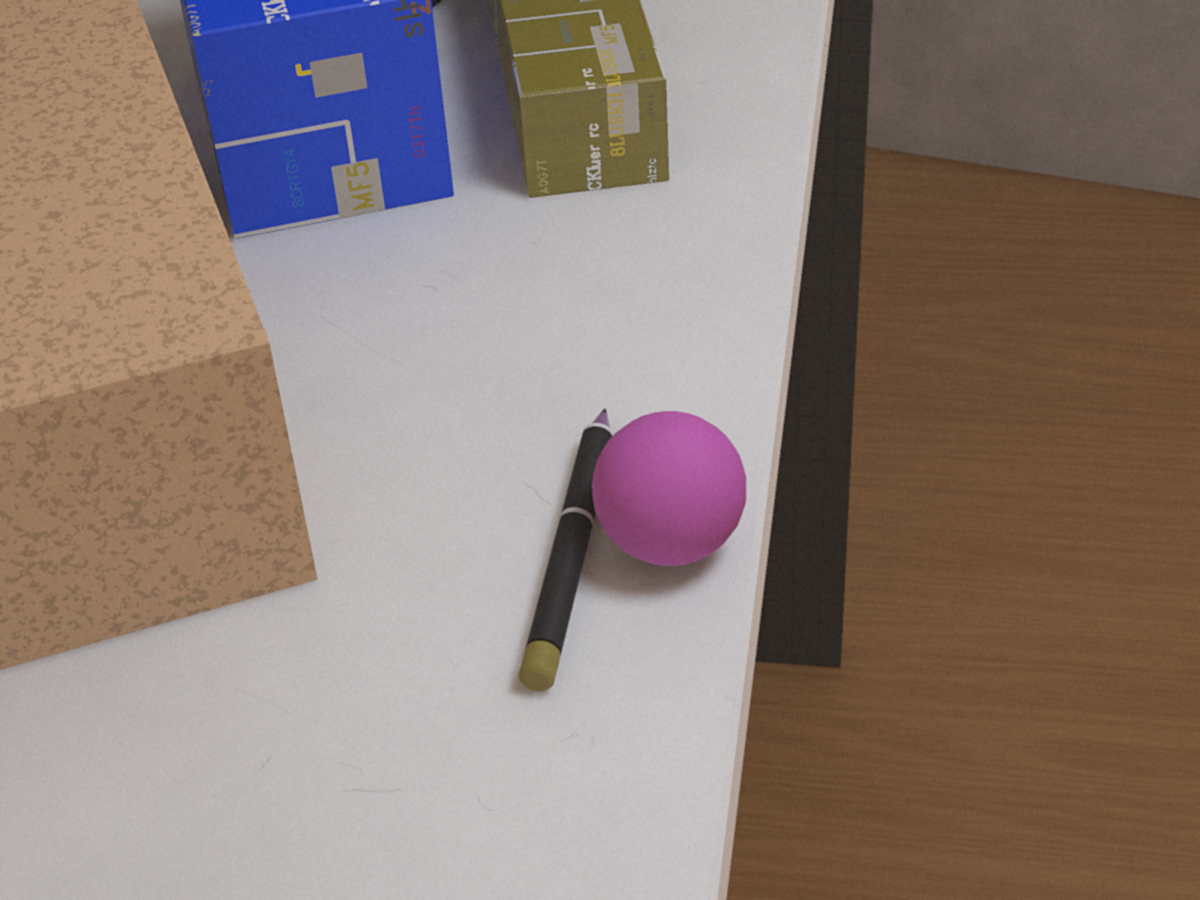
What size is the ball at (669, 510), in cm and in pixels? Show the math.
Physical span ≈ 3.9 cm
Opposite edges: (669, 411), (669, 565)
Span in pixels = 565 - 411 = 154 px
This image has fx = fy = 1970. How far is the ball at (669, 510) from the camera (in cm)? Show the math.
Distance = focal length × physical span / span in pixels = 1970 × 3.9 / 154 = 49.9 cm
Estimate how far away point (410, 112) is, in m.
0.62
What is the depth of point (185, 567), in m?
0.50
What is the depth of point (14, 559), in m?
0.48
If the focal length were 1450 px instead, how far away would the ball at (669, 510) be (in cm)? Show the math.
Distance = focal length × physical span / span in pixels = 1450 × 3.9 / 154 = 36.7 cm
